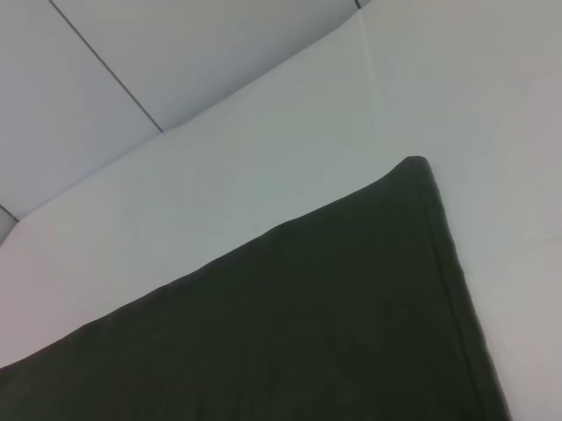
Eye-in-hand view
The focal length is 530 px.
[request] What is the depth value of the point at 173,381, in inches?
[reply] 16.1 in
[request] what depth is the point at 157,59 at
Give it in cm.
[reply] 86.7 cm
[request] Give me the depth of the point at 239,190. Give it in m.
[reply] 0.592 m
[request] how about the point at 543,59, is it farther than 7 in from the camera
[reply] yes
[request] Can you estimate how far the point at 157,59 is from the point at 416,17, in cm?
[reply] 42.3 cm
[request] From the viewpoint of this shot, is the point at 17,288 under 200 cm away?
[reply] yes
